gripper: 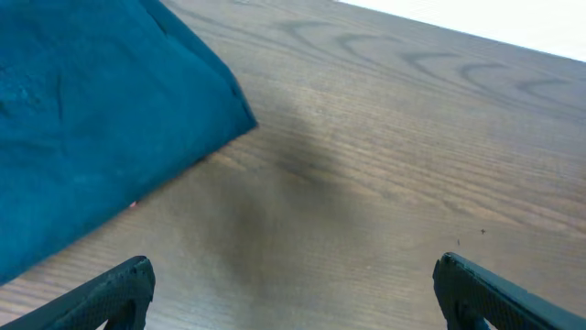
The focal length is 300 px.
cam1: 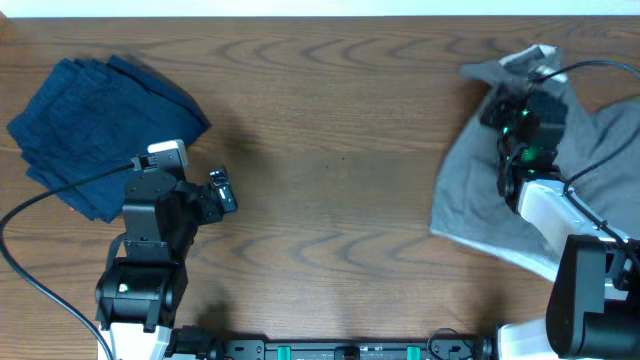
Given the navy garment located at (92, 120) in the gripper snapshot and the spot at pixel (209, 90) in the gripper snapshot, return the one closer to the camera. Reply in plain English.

It looks like the navy garment located at (92, 120) in the gripper snapshot is nearer.

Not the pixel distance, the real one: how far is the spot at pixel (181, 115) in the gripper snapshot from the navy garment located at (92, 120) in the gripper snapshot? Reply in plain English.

Best guess: 7.3 cm.

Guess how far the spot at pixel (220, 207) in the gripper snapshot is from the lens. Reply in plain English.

Its depth is about 31.7 cm.

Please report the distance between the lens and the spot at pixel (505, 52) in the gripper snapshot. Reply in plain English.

Roughly 50.6 cm from the viewpoint.

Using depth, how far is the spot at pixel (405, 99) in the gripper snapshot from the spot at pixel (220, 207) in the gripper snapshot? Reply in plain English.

Looks like 29.6 cm.

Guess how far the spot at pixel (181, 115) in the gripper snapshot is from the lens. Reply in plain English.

The depth is 28.8 cm.

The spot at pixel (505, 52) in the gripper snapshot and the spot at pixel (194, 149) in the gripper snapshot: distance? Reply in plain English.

Around 53.9 cm, point to point.

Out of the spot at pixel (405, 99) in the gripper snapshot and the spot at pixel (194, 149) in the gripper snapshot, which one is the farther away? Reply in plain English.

The spot at pixel (405, 99) in the gripper snapshot is further away.

